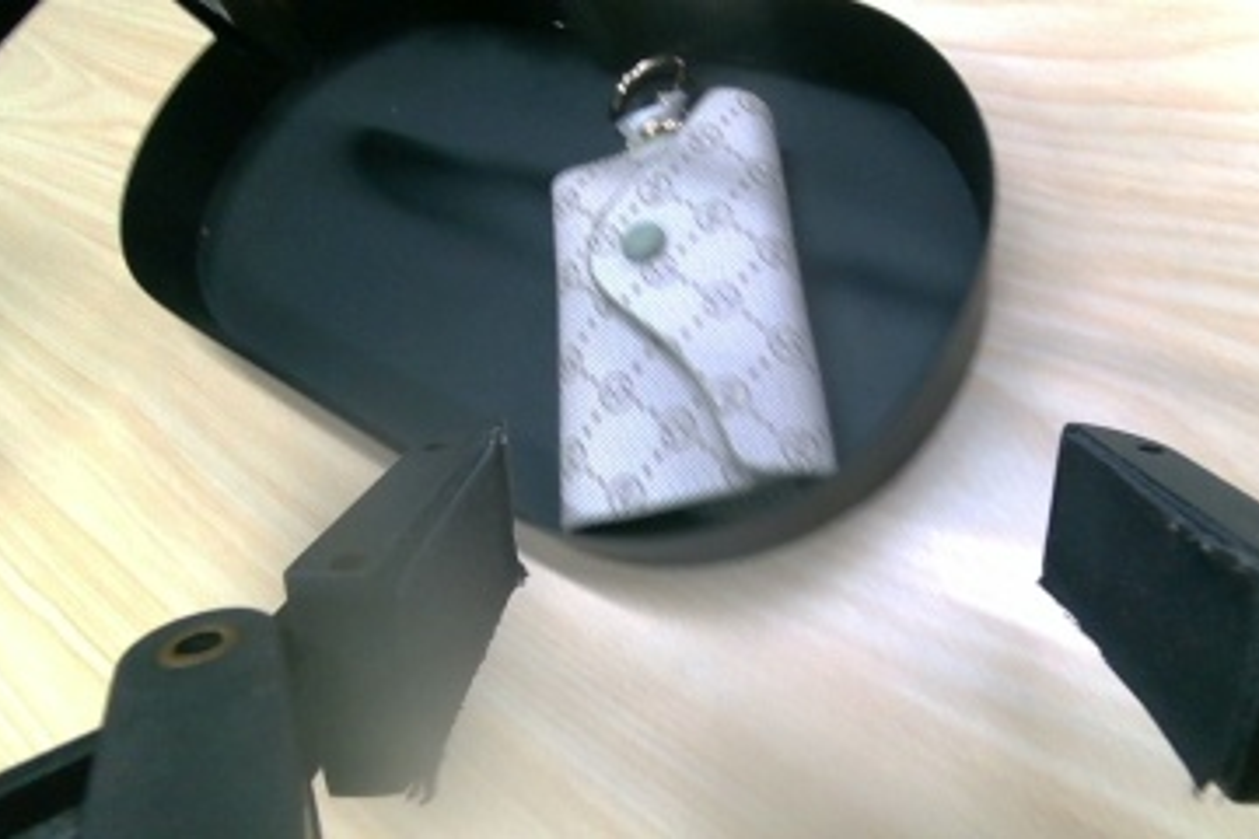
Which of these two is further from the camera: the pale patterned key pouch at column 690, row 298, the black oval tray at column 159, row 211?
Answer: black oval tray
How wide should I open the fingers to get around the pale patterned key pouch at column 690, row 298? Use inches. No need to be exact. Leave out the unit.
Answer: 2
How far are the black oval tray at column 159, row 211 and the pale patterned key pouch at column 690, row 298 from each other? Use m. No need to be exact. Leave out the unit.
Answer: 0.22
